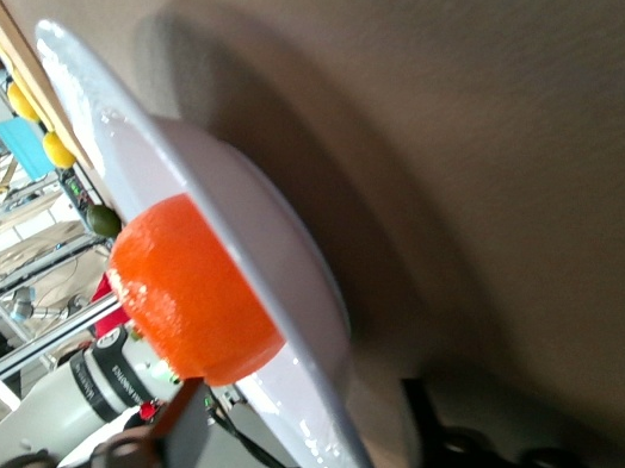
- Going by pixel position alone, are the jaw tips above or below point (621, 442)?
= above
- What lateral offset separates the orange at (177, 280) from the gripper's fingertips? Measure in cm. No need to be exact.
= left 4
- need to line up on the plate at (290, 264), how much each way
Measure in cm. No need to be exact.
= left 0; up 6
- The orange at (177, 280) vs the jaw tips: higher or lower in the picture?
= higher
